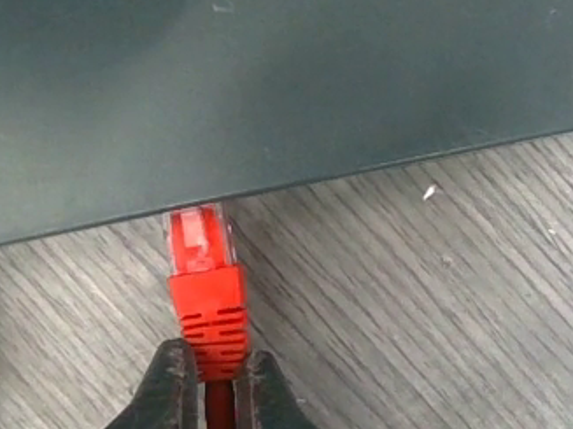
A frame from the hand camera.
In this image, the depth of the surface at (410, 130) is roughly 12.6 cm.
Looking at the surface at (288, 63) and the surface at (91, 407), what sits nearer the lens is the surface at (288, 63).
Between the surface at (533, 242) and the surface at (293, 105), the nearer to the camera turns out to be the surface at (293, 105).
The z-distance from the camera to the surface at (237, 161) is 12.6 cm.
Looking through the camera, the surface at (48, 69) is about 12.7 cm away.
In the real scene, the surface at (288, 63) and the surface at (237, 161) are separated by 1.8 cm, point to point.
